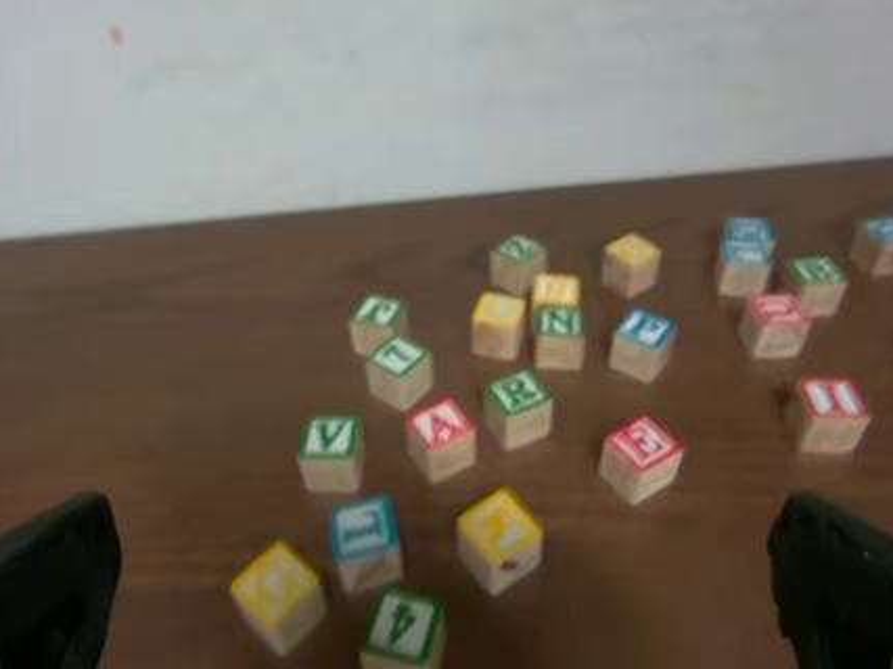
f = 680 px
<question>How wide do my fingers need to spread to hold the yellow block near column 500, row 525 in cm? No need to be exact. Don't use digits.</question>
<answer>Three centimetres</answer>
